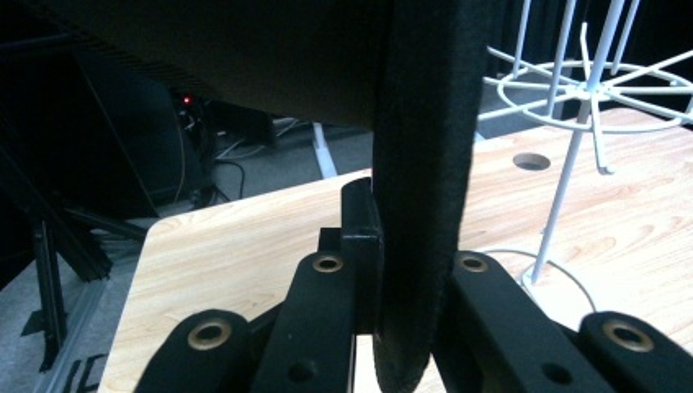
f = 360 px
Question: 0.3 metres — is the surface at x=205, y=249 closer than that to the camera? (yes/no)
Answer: no

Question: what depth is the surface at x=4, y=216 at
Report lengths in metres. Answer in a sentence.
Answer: The camera sees the surface at x=4, y=216 at a depth of 0.992 metres.

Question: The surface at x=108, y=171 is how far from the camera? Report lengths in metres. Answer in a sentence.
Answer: From where the picture was taken, the surface at x=108, y=171 is about 1.186 metres away.

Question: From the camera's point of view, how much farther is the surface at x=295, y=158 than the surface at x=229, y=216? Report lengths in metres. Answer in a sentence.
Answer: The extra depth of the surface at x=295, y=158 over the surface at x=229, y=216 is 1.243 metres.

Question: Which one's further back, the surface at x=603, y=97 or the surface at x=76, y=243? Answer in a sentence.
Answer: For the surface at x=603, y=97 versus the surface at x=76, y=243, the deeper object is the surface at x=76, y=243.

